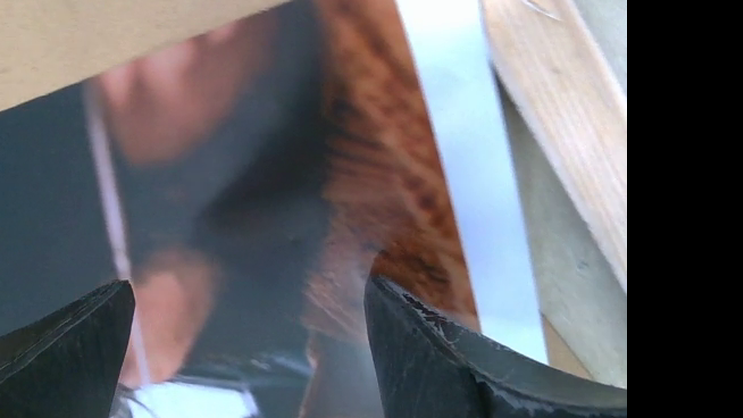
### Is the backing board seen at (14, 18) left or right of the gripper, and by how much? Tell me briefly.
Roughly 8.3 cm to the left.

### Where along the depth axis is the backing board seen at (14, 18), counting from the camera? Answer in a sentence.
The camera is 16.8 cm from the backing board seen at (14, 18).

